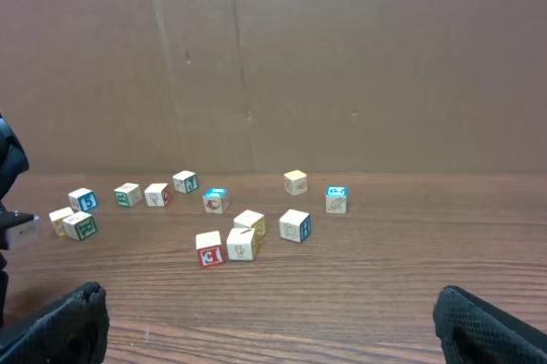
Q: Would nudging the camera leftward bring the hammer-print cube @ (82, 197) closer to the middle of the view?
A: yes
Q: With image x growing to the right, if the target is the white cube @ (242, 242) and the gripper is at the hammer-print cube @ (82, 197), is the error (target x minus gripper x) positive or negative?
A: positive
